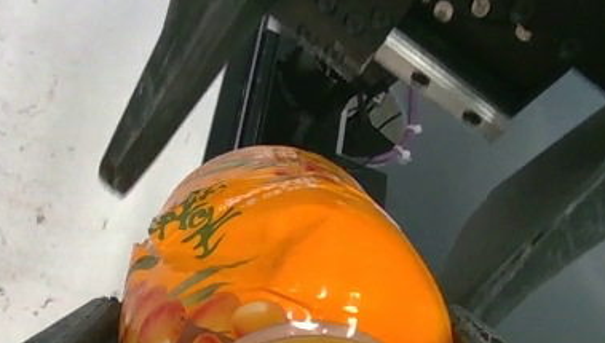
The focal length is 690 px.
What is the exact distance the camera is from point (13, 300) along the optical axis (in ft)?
1.407

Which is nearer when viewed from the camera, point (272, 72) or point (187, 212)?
point (187, 212)

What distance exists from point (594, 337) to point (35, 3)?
23.31 inches

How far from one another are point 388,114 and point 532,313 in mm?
235

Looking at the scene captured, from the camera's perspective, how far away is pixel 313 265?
0.369 ft

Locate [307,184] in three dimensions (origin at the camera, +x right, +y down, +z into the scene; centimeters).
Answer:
(0.1, 0.3, 13.8)

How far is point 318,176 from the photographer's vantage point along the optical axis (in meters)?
0.145

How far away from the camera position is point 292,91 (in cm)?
57.3

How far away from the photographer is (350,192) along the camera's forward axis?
13.9 centimetres

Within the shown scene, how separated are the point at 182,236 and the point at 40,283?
35.0cm

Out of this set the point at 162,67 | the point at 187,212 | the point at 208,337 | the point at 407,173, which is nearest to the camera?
the point at 208,337

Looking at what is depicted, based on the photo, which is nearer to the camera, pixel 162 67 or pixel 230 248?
pixel 230 248

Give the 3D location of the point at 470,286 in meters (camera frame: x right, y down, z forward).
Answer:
(0.041, 0.029, 0.169)

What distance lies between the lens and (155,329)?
0.372ft

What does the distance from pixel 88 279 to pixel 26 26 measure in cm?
19.1

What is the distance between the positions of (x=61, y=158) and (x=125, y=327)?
38.4 centimetres

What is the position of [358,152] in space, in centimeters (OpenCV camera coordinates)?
(4.9, -1.6, 61.1)

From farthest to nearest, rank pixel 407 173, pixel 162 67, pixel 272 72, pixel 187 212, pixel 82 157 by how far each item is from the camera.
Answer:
1. pixel 407 173
2. pixel 272 72
3. pixel 82 157
4. pixel 162 67
5. pixel 187 212

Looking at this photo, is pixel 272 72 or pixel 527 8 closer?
pixel 527 8

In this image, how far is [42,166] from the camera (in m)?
0.472

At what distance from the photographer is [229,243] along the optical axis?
4.75 inches

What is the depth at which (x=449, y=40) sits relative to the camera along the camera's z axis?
209mm

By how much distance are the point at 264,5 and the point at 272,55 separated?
40.6cm
